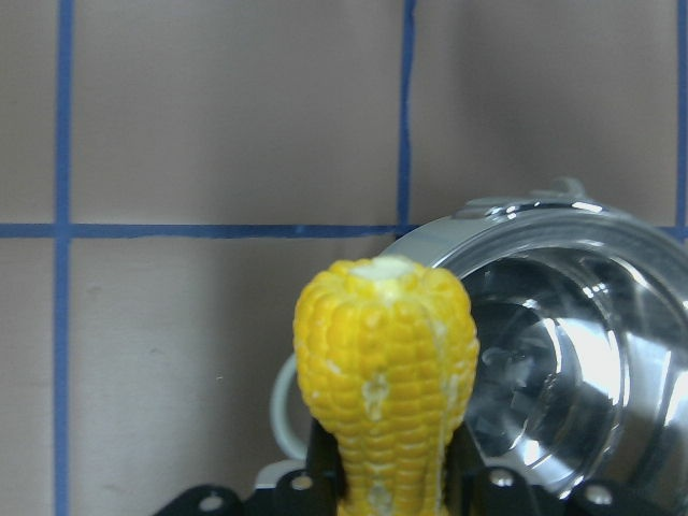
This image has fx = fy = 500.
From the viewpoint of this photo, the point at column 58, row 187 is 34.8 centimetres away.
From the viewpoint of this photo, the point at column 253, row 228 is 36.8 centimetres away.
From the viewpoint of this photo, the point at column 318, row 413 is 13.1 centimetres away.
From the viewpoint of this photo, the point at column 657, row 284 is 29.0 centimetres away.
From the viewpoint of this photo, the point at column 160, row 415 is 36.6 centimetres away.
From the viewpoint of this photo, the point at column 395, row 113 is 38.0 centimetres away.
